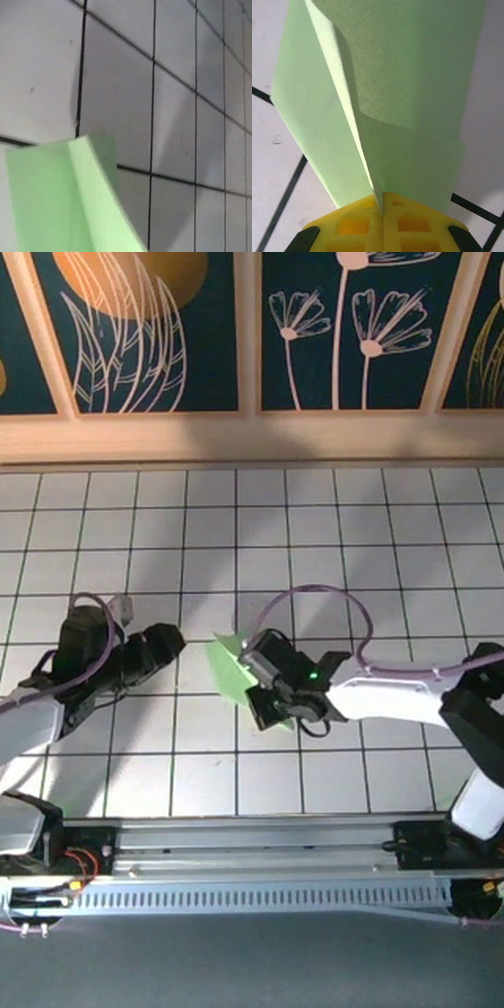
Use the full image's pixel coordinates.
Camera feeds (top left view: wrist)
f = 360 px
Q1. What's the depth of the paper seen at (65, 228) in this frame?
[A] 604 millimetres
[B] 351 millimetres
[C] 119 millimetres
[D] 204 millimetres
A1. D

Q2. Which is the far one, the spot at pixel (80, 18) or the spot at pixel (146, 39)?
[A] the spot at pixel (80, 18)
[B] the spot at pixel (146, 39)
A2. B

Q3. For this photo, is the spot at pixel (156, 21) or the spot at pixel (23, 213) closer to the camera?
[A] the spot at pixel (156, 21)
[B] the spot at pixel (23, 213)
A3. B

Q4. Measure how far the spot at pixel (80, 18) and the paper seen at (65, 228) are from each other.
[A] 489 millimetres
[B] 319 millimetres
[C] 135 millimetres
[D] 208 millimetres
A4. C

